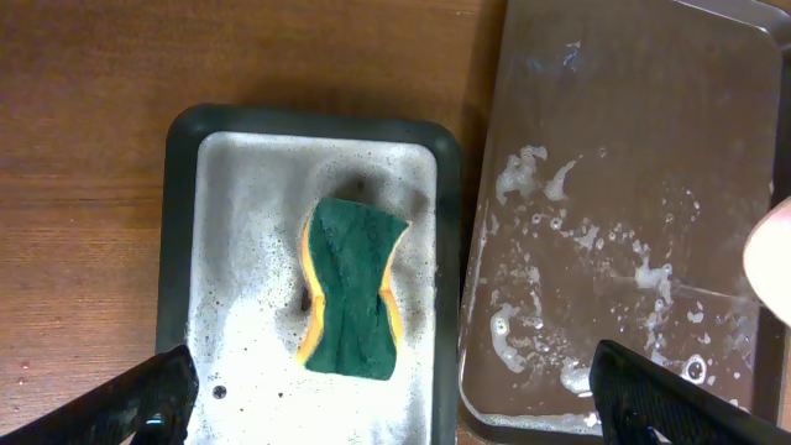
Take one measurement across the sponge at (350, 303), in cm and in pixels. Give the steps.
Actual size ≈ 11.3 cm
Opposite edges: (346, 374), (356, 203)
Size in pixels = √((356 − 346)² + (374 − 203)²) = 171 px
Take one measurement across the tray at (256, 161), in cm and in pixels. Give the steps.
Actual size ≈ 21.0 cm
Opposite edges: (160, 273), (457, 278)
Size in pixels = √((457 − 160)² + (278 − 273)²) = 297 px
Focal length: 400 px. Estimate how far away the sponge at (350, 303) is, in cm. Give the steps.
Depth = focal length × actual size / size in pixels = 400 × 11.3 / 171 = 26.4 cm
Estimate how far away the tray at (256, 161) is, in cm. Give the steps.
Depth = focal length × actual size / size in pixels = 400 × 21.0 / 297 = 28.3 cm
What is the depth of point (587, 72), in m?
0.345
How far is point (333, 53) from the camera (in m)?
0.309
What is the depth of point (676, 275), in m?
0.347
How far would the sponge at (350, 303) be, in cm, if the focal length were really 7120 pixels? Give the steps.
Depth = focal length × actual size / size in pixels = 7120 × 11.3 / 171 = 470.5 cm
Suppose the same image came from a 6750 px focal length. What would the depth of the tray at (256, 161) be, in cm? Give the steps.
Depth = focal length × actual size / size in pixels = 6750 × 21.0 / 297 = 477.3 cm
